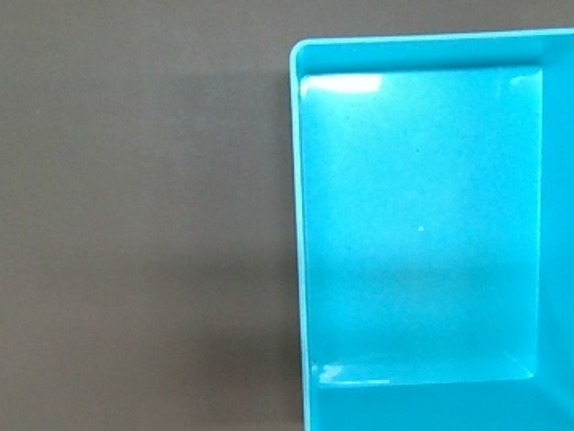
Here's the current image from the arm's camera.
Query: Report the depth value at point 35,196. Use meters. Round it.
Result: 0.57 m
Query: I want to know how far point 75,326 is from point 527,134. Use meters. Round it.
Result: 0.46 m
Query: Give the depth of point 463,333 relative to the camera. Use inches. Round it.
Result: 23 in
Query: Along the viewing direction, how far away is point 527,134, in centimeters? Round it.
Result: 56 cm
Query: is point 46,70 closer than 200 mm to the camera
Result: Nope
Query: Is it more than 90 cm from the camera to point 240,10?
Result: Nope
